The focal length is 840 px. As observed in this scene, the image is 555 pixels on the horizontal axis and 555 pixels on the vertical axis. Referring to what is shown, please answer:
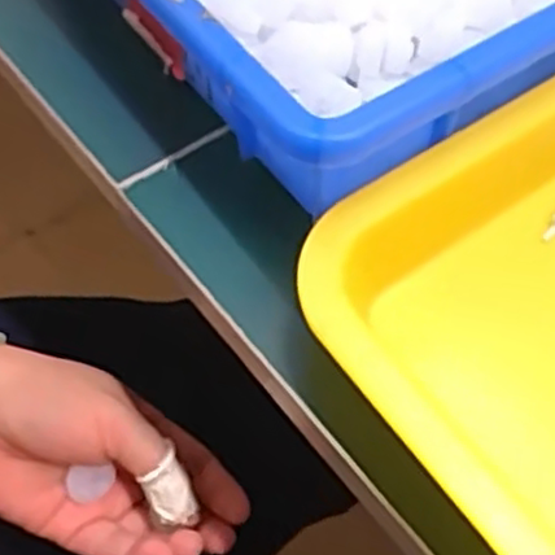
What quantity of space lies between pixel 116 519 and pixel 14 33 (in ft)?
0.721

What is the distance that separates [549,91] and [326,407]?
0.143m

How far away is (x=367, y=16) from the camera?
1.020 ft

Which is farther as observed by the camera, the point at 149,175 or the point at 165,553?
the point at 165,553

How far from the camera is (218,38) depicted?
276 millimetres

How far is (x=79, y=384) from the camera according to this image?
38.6 centimetres

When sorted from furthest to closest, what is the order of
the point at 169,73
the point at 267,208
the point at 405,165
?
the point at 169,73, the point at 267,208, the point at 405,165

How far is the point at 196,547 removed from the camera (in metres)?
0.377

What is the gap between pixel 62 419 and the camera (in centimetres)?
37.3

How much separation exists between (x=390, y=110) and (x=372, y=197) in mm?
32

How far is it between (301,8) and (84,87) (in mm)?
98

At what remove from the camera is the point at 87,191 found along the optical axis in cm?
114.2

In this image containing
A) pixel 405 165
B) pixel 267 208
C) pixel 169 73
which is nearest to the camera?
pixel 405 165

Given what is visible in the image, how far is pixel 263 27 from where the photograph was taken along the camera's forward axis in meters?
0.319

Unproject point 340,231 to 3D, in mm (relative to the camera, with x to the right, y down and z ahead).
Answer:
(20, -15, 271)

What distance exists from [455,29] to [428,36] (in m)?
0.011

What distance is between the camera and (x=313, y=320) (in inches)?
9.99

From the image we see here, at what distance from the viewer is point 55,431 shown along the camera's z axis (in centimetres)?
37.3

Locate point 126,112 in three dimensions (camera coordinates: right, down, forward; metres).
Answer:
(-0.061, -0.067, 0.344)

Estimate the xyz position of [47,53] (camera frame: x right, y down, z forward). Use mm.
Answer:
(-97, -95, 360)

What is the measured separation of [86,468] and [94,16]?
201 mm

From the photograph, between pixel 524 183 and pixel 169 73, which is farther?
pixel 169 73

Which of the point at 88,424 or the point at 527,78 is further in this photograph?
the point at 88,424
